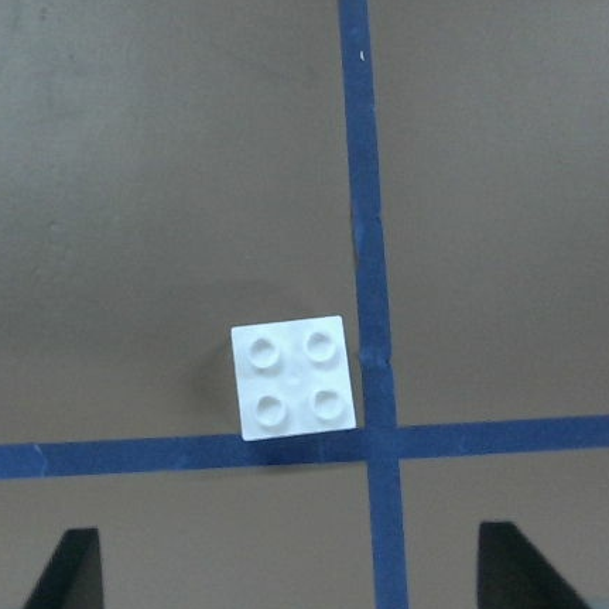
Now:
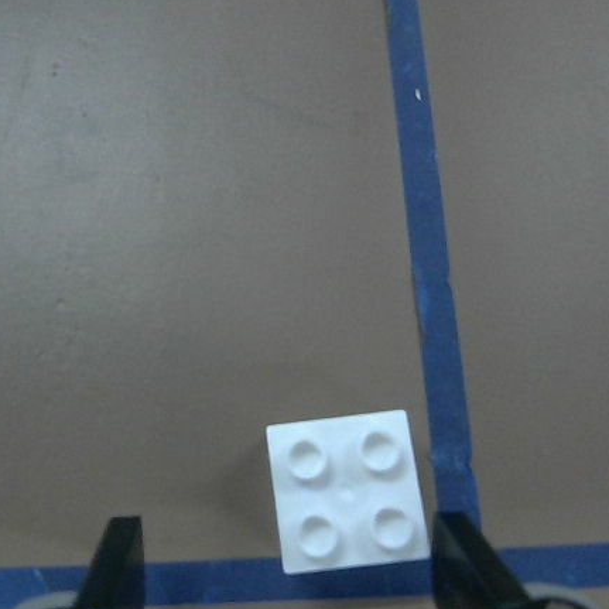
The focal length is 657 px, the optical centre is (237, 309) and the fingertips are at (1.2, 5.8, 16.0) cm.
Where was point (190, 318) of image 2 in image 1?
[165, 240]
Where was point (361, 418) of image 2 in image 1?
[306, 322]
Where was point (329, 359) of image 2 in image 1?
[281, 276]
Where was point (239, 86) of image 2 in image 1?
[209, 39]
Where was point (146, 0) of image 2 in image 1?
out of view
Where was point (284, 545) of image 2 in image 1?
[244, 418]
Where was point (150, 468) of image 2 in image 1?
[131, 363]
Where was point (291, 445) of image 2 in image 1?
[251, 342]
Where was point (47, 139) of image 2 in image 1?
[37, 78]
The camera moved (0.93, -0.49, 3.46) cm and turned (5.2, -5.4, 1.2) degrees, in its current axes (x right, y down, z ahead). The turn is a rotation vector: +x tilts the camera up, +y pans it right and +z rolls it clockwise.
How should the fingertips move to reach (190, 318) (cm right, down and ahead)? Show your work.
Same point in image 1: (165, 240)
Lens distortion: small
With the camera's turn undone = (165, 240) rotated by (-5.2, 5.4, -1.2) degrees = (227, 301)
Shift in x = 227 - 190 = 37 px
Pixels from centre = 227 - 237 = -10 px
Depth = (focal length · move right - pixels from centre · move ahead) / shift = (657 · 0.93 - (-10) · 3.46) / 37 = (611.01 - (-34.6)) / 37 = 645.61 / 37 = 17.4 cm
Right of the camera = (x - centre x) · depth / focal length = (190 - 237) · 17.4 / 657 = -1.2 cm
Down from the camera = (y - centre y) · depth / focal length = (318 - 309) · 17.4 / 657 = 0.2 cm
Offset = (right, down, depth) - fingertips = (-1.2, 0.2, 17.4) - (1.2, 5.8, 16.0) = (-2.4, -5.6, 1.4) cm
Between the fingers? no
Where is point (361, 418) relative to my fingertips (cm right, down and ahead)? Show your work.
Same point in image 1: (306, 322)
Lens distortion: small
With the camera's turn undone = (306, 322) rotated by (-5.2, 5.4, -1.2) degrees = (371, 380)
Shift in y = 380 - 418 = -38 px
Pixels from centre = 380 - 309 = 71 px
Depth = (focal length · move down - pixels from centre · move ahead) / shift = (657 · (-0.49) - 71 · 3.46) / (-38) = (-321.93 - 245.66) / (-38) = -567.59 / (-38) = 14.9 cm
Right of the camera = (x - centre x) · depth / focal length = (361 - 237) · 14.9 / 657 = 2.8 cm
Down from the camera = (y - centre y) · depth / focal length = (418 - 309) · 14.9 / 657 = 2.5 cm
Offset = (right, down, depth) - fingertips = (2.8, 2.5, 14.9) - (1.2, 5.8, 16.0) = (1.6, -3.3, -1.1) cm
Between the fingers? no
